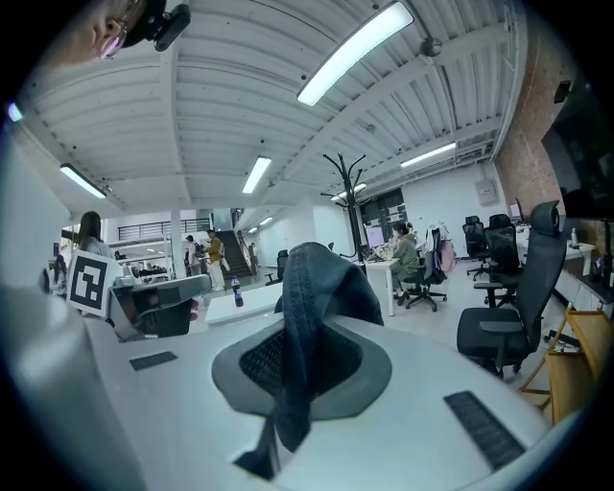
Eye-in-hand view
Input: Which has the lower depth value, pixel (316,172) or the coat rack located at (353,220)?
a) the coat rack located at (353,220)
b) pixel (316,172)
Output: a)
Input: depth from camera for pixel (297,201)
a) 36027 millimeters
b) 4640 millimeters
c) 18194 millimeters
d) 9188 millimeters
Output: b)
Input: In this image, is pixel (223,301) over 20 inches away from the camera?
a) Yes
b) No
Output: a)
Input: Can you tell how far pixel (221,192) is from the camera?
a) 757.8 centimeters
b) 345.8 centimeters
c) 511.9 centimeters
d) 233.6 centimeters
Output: b)
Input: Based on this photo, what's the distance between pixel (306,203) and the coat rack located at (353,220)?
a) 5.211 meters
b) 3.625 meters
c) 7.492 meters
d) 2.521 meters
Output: b)
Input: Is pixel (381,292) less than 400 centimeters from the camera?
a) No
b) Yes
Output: b)
